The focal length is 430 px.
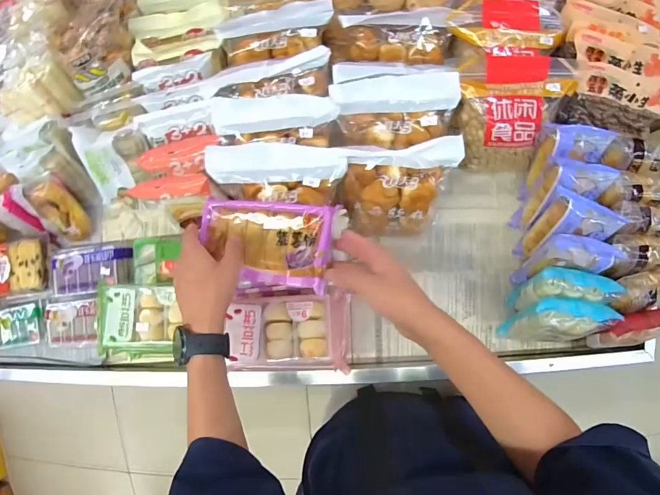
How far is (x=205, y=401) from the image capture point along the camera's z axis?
0.416 m

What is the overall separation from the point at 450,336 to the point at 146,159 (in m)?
0.498

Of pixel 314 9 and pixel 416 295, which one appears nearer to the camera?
pixel 416 295

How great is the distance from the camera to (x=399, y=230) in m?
0.659

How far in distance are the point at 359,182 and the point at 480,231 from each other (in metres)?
0.241

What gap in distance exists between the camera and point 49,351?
2.374 feet

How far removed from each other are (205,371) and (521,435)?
34.3 cm

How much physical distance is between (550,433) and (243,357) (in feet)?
1.293

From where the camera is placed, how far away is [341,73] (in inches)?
22.20

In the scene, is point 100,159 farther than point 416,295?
Yes

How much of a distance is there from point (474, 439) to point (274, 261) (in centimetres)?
33.6

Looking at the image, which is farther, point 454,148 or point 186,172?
point 186,172

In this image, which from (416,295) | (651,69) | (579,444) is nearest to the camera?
(579,444)

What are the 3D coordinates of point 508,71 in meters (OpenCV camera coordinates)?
(0.226, -0.245, 0.507)

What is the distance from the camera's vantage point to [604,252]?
526 millimetres

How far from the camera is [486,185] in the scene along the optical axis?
2.285ft

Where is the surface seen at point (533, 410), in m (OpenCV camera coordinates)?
(0.208, 0.164, 0.382)

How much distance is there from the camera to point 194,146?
1.958 ft

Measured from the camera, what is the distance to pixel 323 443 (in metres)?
0.567

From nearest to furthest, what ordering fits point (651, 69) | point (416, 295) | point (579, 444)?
point (579, 444), point (416, 295), point (651, 69)

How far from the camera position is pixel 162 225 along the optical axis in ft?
2.457

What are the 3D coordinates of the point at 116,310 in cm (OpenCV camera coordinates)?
(-32.1, 8.2, 58.1)

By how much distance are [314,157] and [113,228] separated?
448 millimetres
